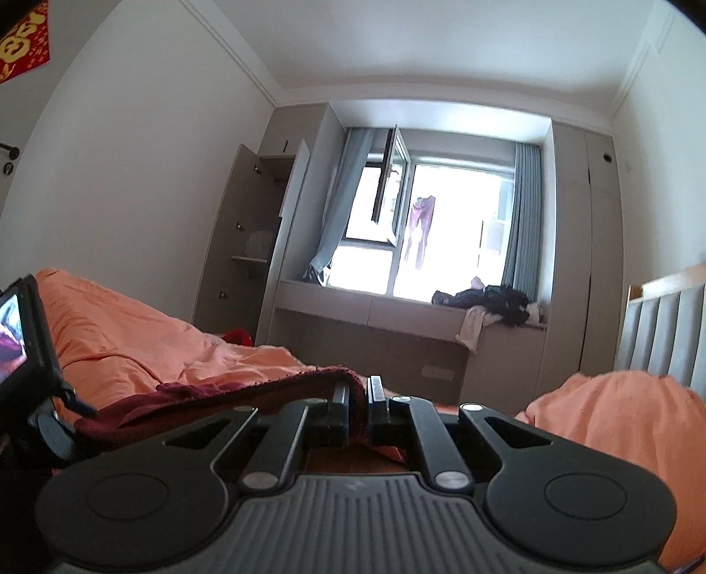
Question: Need depth of point (260, 139) from the camera. [m] Digits only.
Answer: 2.46

Question: Need depth of point (381, 287) from the camera. [m] Digits only.
Answer: 2.81

Question: Need depth of point (309, 88) from the camera. [m] Digits only.
Answer: 2.44

Question: Need depth of point (493, 131) from the camera. [m] Digits only.
Answer: 2.32

Question: Need depth of point (504, 227) from the camera. [m] Digits only.
Answer: 2.64

